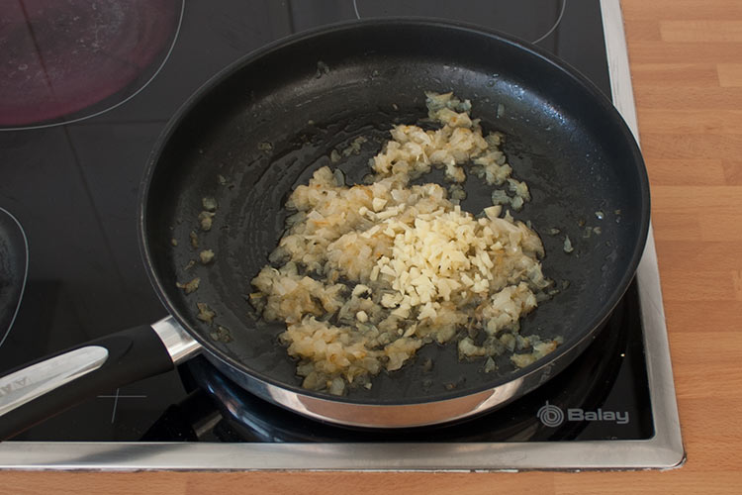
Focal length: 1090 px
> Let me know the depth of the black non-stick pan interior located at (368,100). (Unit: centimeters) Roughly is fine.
62 centimeters from the camera.
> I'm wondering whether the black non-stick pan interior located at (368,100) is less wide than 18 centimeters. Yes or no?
no
